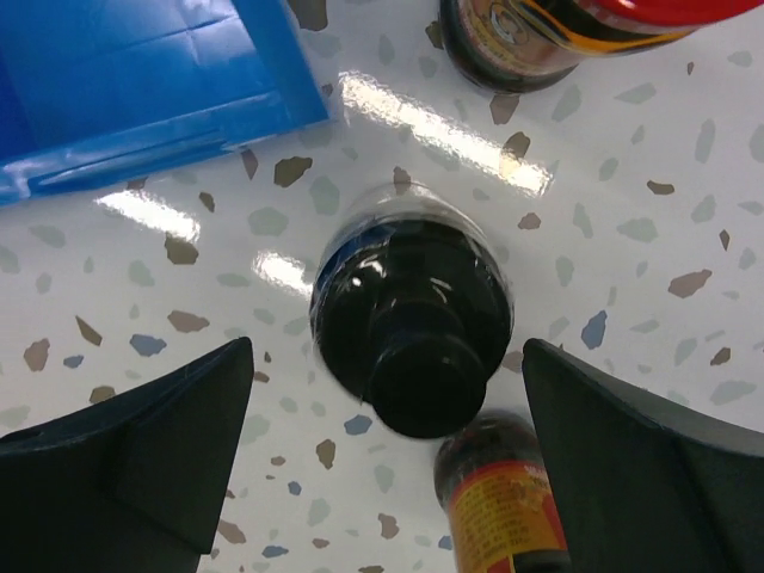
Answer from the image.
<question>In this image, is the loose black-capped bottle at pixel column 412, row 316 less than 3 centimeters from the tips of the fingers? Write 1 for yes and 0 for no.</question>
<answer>0</answer>
